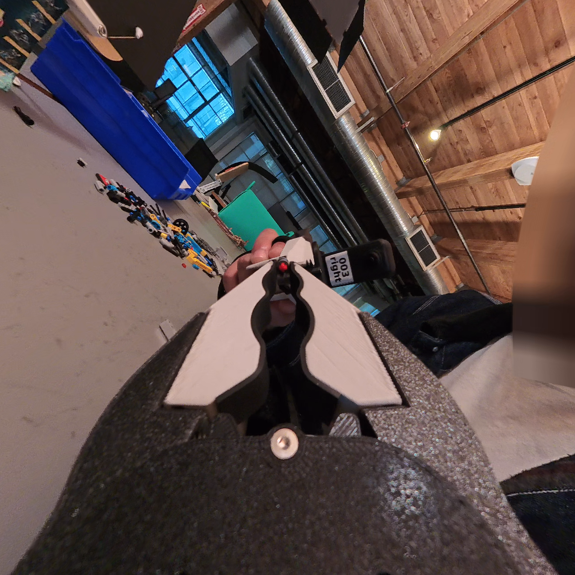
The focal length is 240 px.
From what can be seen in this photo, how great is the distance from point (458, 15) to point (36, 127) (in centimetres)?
346.2

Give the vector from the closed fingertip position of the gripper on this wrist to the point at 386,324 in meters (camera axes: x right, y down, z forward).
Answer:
(0.187, 0.084, 0.304)

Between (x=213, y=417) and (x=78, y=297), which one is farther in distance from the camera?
(x=78, y=297)

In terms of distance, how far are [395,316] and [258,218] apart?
120.3 cm

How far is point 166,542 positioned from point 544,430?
0.348 metres

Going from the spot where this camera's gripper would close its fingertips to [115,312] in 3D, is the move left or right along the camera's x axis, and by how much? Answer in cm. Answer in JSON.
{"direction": "left", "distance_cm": 14.0}

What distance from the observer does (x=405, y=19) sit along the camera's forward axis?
255.1 cm

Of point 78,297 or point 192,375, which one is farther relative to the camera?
point 78,297

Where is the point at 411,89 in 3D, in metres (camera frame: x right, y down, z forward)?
(1.344, -2.148, 2.612)

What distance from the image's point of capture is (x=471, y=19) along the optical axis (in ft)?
5.830

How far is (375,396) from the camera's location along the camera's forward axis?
0.065m

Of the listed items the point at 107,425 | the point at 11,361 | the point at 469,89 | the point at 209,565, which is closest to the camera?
the point at 209,565

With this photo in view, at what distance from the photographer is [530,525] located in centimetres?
18.7

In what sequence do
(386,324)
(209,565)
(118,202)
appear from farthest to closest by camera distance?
(386,324) → (118,202) → (209,565)

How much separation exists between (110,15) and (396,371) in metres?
0.550

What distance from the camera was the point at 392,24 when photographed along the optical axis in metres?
2.694

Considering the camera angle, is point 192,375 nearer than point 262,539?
No

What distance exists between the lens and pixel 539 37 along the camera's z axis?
1.860 m

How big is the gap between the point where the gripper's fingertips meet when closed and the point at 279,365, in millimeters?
285

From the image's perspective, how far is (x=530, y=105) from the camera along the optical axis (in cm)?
219.0

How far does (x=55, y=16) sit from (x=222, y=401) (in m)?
0.482

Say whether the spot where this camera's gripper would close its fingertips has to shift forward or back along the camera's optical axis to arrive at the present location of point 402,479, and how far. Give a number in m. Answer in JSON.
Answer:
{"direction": "back", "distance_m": 0.106}

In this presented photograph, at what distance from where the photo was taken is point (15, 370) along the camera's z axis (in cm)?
11.5

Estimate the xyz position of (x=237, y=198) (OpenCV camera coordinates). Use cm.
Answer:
(-30.3, -54.7, 147.7)

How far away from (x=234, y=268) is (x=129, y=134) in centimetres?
42.3

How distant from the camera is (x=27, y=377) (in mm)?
117

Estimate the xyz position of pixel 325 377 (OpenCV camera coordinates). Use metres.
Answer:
(0.011, 0.026, 0.070)
